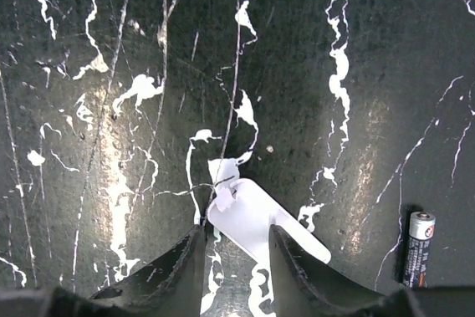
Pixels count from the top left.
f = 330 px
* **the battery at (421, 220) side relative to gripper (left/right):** right
